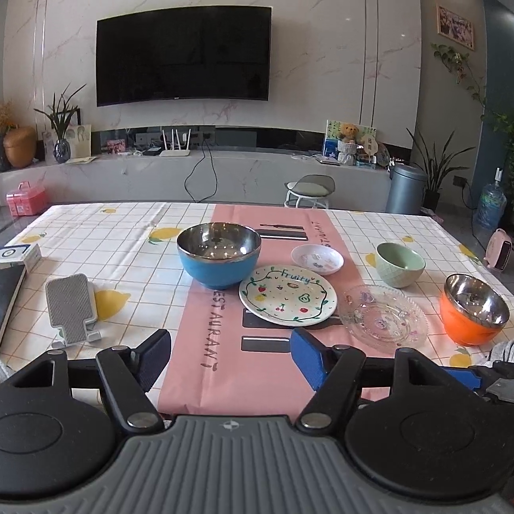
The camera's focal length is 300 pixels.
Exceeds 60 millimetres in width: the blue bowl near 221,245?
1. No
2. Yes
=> 2.
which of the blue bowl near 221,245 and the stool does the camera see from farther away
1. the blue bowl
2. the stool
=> 2.
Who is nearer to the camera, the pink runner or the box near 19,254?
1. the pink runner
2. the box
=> 1.
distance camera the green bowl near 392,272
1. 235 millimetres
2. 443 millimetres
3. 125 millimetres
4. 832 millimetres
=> 2.
